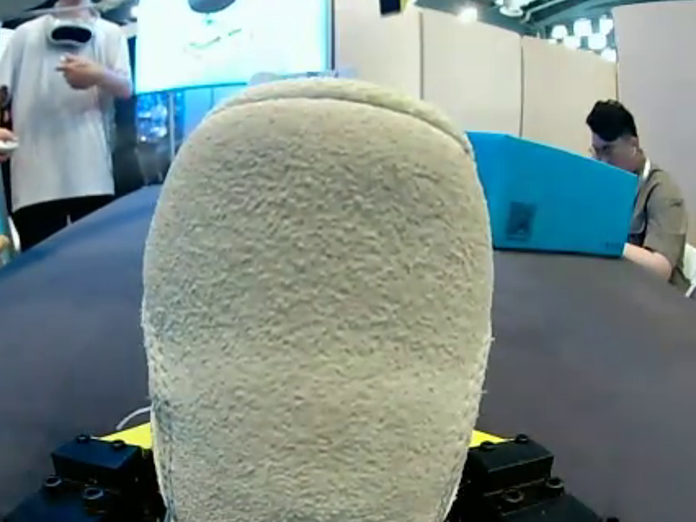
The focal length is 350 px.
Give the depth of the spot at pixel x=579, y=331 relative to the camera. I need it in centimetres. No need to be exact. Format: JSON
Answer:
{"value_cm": 23}
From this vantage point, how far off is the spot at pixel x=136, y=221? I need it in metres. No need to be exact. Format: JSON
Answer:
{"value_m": 0.47}
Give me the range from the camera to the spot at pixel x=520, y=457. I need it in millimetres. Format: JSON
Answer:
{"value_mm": 67}
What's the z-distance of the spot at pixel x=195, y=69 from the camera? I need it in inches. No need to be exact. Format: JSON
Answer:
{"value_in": 59}
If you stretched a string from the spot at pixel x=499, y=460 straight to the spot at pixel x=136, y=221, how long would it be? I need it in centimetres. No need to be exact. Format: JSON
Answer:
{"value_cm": 55}
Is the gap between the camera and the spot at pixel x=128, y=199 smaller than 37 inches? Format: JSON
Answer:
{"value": true}
